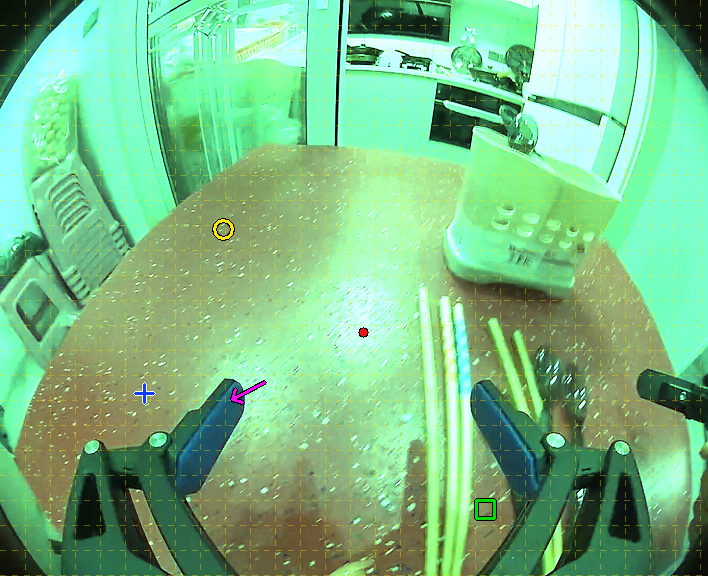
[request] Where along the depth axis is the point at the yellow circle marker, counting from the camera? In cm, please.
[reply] 29.6 cm
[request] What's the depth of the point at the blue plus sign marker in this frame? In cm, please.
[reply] 15.5 cm
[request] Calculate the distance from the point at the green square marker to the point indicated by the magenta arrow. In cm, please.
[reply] 15.7 cm
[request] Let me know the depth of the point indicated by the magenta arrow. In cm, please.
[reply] 9.7 cm
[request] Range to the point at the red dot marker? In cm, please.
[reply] 20.6 cm
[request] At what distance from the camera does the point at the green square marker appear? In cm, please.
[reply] 11.8 cm
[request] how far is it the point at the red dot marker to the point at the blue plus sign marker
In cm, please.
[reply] 18.3 cm
